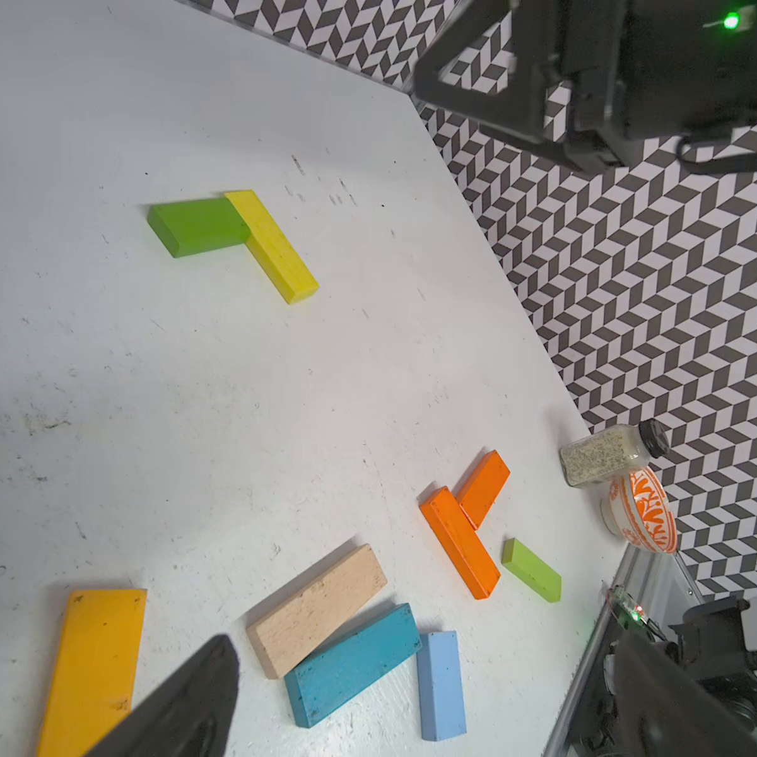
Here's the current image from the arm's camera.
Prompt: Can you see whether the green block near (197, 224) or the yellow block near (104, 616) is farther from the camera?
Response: The green block.

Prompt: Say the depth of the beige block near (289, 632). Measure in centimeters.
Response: 24.0 centimeters.

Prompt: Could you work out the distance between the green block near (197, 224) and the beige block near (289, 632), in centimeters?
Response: 26.0 centimeters.

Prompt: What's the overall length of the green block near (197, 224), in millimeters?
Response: 63 millimeters.

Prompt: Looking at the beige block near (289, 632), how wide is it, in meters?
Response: 0.031 meters.

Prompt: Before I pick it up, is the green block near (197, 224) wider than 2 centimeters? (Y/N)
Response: Y.

